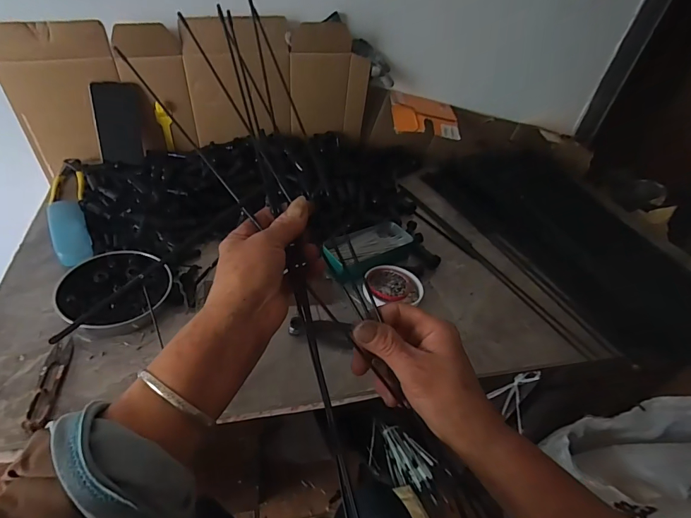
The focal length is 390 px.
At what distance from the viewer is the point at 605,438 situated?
34.19 inches

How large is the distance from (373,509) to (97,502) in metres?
0.517

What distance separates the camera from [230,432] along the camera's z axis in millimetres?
676

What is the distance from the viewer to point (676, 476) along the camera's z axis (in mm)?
737

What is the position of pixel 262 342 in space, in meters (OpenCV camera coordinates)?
(-0.060, 0.060, 0.278)

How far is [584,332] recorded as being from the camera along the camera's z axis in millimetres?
623

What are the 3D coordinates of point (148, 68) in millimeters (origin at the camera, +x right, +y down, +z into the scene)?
(-380, -366, 731)

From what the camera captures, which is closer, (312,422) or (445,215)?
(445,215)

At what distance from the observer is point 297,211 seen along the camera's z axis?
1.083 feet

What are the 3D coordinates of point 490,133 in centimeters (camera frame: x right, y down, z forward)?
(36.7, -32.1, 104.1)

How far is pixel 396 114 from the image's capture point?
88.6 centimetres

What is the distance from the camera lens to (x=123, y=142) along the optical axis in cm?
78.3

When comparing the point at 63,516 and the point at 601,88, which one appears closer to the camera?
the point at 63,516

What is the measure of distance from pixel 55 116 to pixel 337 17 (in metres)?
0.593

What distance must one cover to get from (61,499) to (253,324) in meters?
0.134

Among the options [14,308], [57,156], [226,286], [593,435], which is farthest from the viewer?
[593,435]

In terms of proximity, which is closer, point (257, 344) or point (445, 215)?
point (257, 344)

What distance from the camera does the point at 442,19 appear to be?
172.0 cm

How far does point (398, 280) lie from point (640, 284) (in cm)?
53.9

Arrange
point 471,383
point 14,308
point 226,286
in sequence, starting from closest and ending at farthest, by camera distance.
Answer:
point 226,286 → point 471,383 → point 14,308

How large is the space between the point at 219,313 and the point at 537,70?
4.405 ft

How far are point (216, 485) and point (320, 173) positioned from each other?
0.603 metres

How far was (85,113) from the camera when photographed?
0.754 m
